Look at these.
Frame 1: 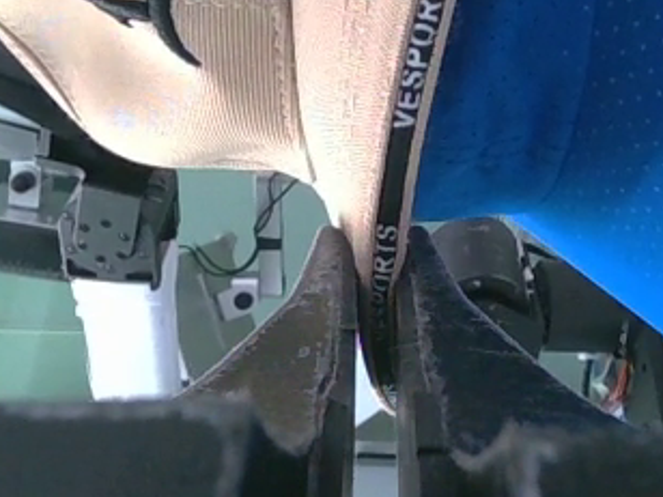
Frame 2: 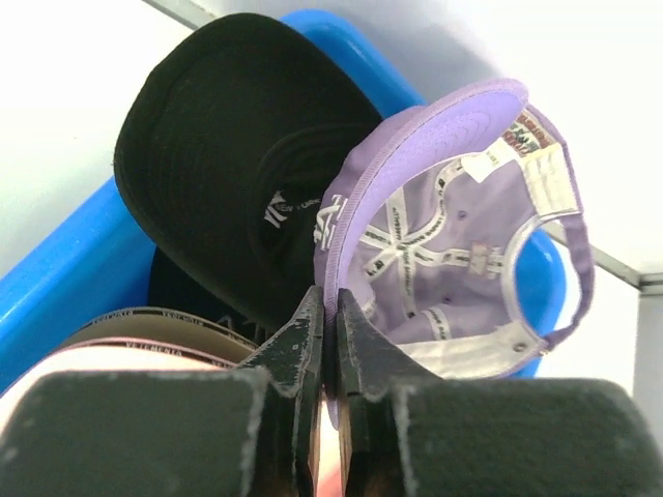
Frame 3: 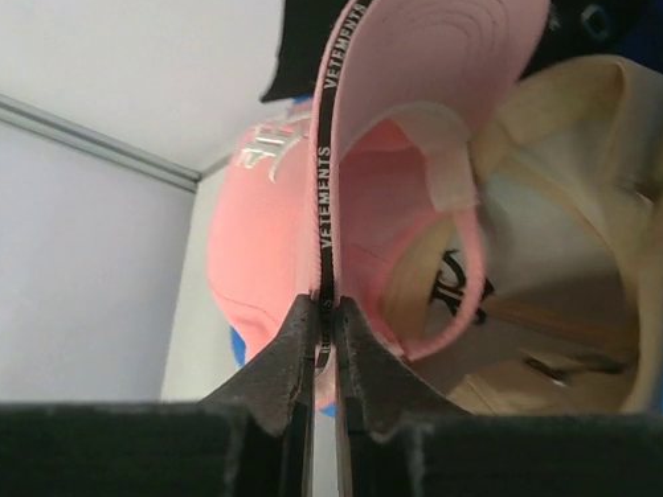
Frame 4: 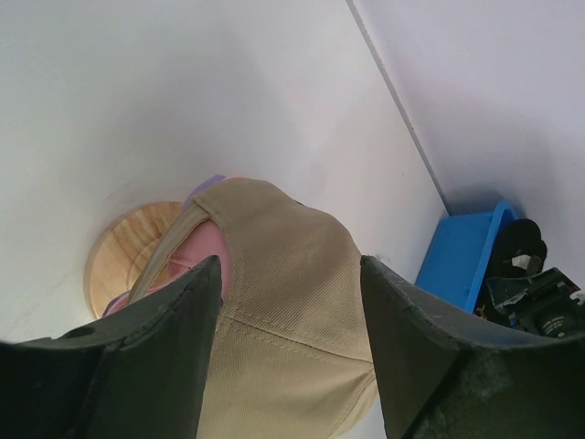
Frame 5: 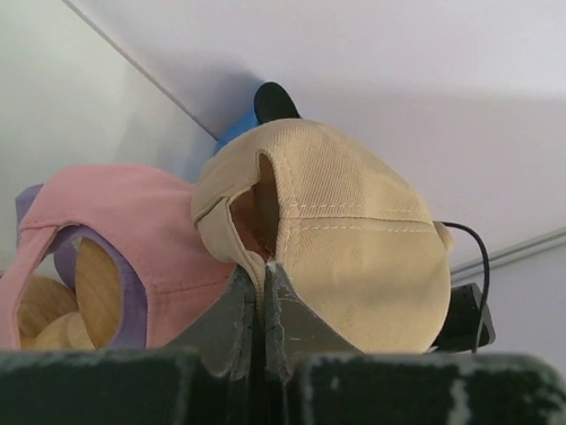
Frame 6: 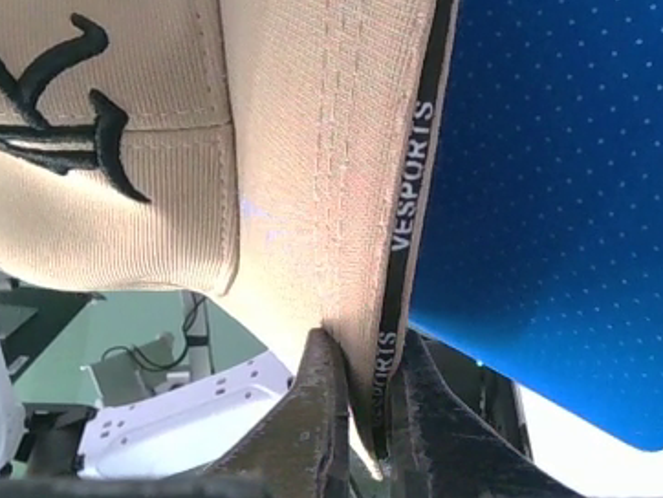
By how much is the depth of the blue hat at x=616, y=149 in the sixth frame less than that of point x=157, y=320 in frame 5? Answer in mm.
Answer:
38
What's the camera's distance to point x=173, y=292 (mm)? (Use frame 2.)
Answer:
250
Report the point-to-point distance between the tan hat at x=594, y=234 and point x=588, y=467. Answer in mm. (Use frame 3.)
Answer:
271
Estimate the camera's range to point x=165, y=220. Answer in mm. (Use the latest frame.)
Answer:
201
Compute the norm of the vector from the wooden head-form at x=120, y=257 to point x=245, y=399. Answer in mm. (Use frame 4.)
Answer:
211
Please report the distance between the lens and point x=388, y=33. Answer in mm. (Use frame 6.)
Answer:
107
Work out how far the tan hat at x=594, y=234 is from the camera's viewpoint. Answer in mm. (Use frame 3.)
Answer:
273
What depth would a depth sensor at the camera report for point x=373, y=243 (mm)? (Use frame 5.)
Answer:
174
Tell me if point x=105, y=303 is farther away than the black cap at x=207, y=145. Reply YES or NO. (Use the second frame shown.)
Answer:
YES
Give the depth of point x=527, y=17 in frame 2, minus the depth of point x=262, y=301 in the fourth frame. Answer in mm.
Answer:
122
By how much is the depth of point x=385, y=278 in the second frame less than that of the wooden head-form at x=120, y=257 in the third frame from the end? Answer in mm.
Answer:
42
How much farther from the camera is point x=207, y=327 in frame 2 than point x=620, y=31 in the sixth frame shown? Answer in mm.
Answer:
93
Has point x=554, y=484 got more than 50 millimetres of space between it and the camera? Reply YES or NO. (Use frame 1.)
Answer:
NO
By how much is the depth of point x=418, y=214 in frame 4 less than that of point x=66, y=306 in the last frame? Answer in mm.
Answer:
251
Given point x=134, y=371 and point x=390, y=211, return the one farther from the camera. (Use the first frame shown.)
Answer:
point x=134, y=371
